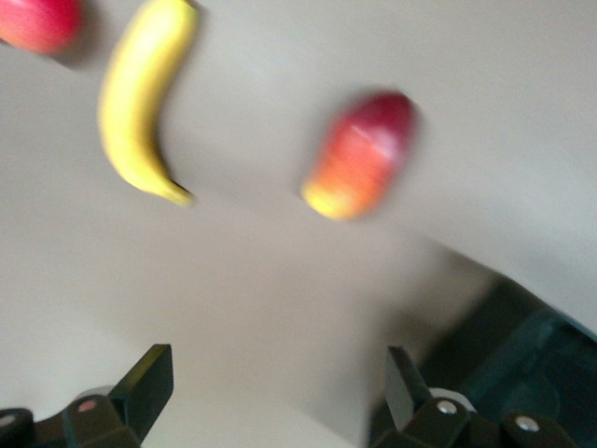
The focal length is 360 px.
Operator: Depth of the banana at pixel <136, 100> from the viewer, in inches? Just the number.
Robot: 13.2
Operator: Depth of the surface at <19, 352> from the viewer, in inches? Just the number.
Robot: 18.8
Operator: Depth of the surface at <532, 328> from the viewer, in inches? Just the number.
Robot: 10.0
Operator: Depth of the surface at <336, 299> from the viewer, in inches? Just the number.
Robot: 14.9
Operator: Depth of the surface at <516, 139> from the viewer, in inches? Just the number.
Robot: 12.4
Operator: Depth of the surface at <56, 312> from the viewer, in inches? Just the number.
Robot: 17.7
